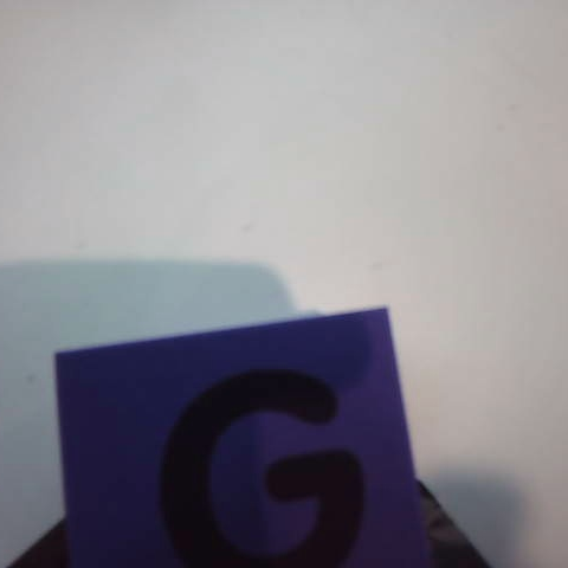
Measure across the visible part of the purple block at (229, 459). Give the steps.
Actual span: about 4.5 cm
Endpoints: (65, 480), (408, 437)
Span in pixels = sqrt((408 - 65)^2 + (480 - 437)^2) = 346 px
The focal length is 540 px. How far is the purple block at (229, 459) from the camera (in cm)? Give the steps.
Distance from the camera = focal length * actual span / span in pixels = 540 * 4.5 / 346 = 7.0 cm
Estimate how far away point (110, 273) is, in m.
0.13
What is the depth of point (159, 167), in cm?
13.3
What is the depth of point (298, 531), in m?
0.07
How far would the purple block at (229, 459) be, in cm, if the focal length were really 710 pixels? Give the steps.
Distance from the camera = focal length * actual span / span in pixels = 710 * 4.5 / 346 = 9.2 cm
